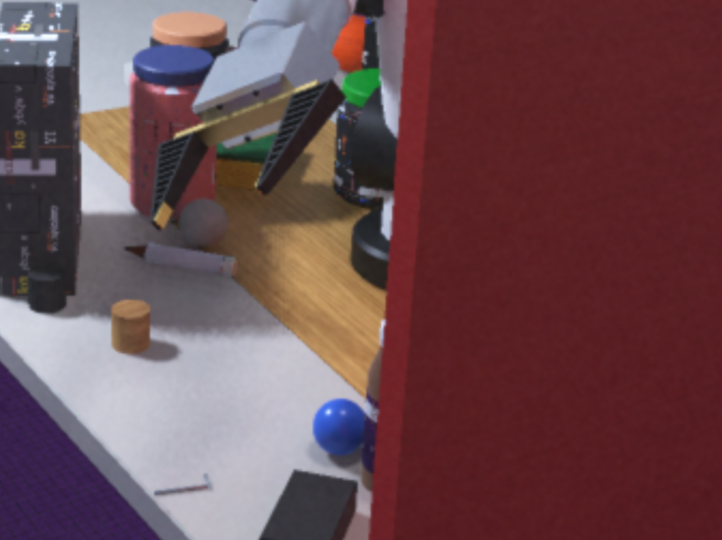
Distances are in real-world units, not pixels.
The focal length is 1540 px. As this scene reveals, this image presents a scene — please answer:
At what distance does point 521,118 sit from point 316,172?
835 millimetres

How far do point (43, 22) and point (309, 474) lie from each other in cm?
48.0

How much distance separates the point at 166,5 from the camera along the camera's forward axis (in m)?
1.989

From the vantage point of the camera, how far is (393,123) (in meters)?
1.267

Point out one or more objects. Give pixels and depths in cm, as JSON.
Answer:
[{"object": "jar", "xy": [166, 114], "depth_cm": 136.4}, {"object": "ball", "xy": [202, 221], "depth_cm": 134.9}, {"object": "box", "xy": [35, 142], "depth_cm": 121.9}]

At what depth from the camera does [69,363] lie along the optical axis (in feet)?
3.910

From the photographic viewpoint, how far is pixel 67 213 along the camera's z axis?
1251 millimetres

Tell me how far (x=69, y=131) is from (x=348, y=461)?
0.352 m

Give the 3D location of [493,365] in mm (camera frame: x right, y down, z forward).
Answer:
(66, 48, 769)

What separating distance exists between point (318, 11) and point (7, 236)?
1.099ft

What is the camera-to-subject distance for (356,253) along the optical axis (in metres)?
1.332

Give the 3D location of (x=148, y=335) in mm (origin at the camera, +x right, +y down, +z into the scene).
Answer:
(-166, 51, 1213)

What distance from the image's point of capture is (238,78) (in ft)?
3.513

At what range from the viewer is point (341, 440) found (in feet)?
3.536

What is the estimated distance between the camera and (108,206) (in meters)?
1.442
